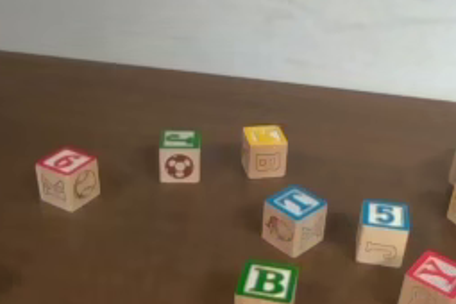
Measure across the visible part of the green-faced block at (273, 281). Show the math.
Actual size ≈ 3.0 cm
Edges: (240, 275), (295, 285)
Apparent size = sqrt((295 - 240)^2 + (285 - 275)^2) = 56 px
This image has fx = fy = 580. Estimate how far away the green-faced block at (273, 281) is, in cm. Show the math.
Depth = focal length * actual size / apparent size = 580 * 3.0 / 56 = 31.1 cm
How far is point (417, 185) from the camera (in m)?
0.471
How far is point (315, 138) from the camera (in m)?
0.528
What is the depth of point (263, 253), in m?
0.384
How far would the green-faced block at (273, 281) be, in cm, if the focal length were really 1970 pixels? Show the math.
Depth = focal length * actual size / apparent size = 1970 * 3.0 / 56 = 105.5 cm
